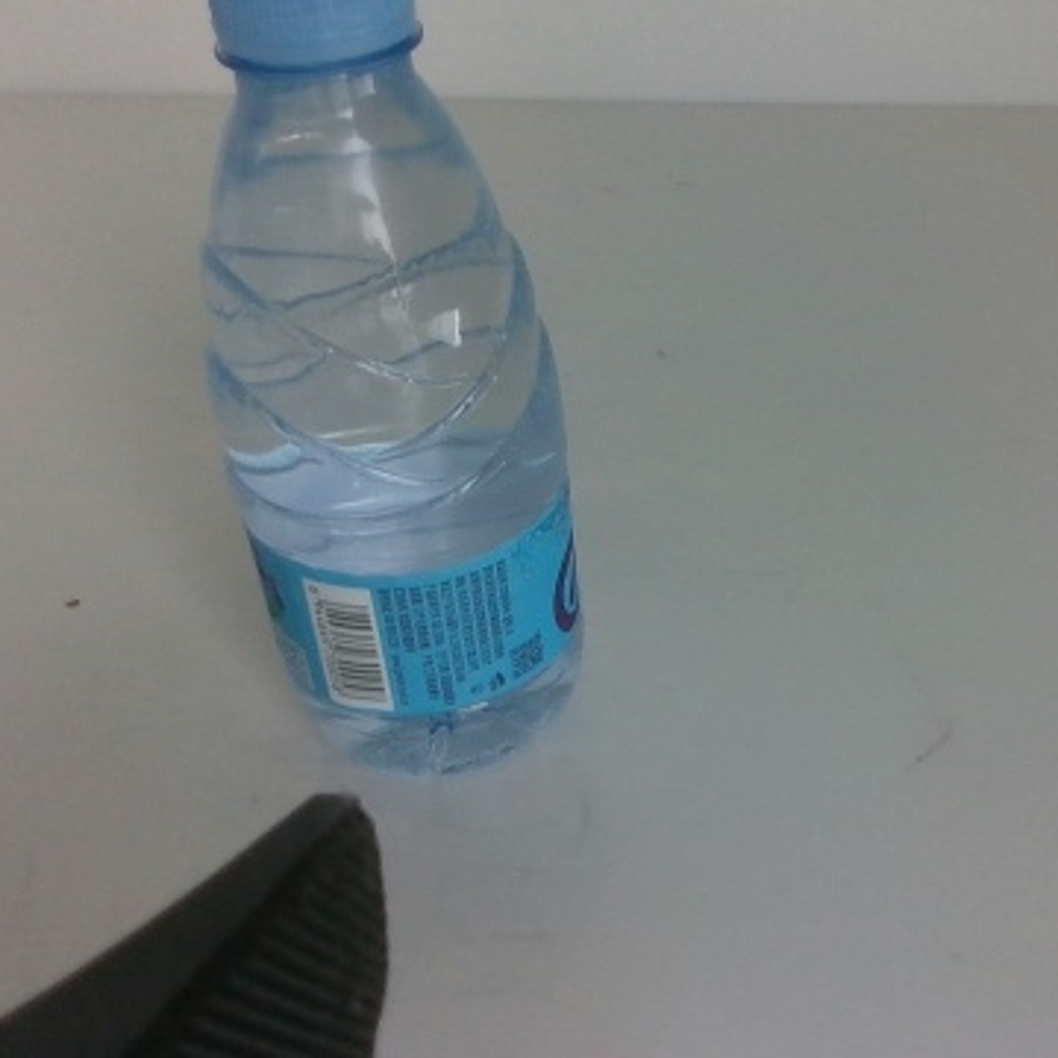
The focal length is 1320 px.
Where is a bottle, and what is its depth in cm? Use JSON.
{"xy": [380, 357], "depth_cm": 22.6}
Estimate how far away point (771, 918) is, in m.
0.258
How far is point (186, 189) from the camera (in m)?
0.528
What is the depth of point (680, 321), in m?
0.448
